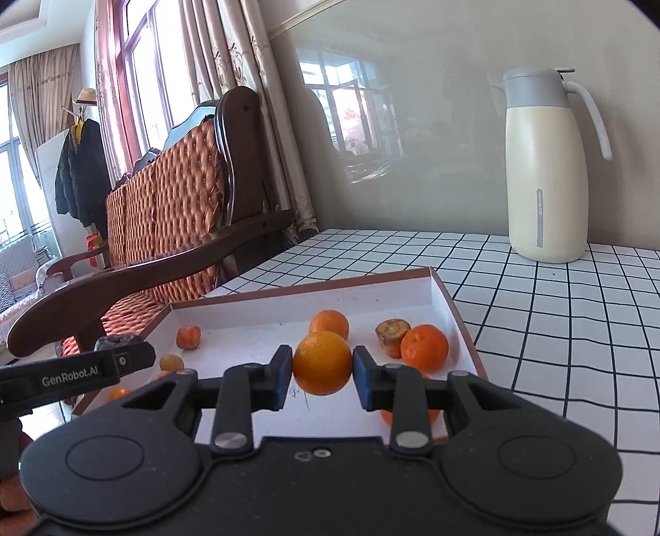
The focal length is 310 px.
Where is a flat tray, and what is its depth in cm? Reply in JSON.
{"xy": [459, 327], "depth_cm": 22.0}
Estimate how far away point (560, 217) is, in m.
0.31
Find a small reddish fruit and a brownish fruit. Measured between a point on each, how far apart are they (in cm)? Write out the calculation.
Small reddish fruit: pixel (188, 337), depth ~ 33.5 cm
Brownish fruit: pixel (392, 332), depth ~ 26.5 cm
Offset in the image plane ~ 22.1 cm
Depth offset = 33.5 - 26.5 = 7.0 cm
Total distance = sqrt(offset in the image plane**2 + depth offset**2) = sqrt(22.1**2 + 7.0**2) = 23.2 cm
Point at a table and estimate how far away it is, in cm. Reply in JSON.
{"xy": [557, 297], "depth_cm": 27.5}
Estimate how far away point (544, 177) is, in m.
0.31
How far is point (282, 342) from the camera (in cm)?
32.5
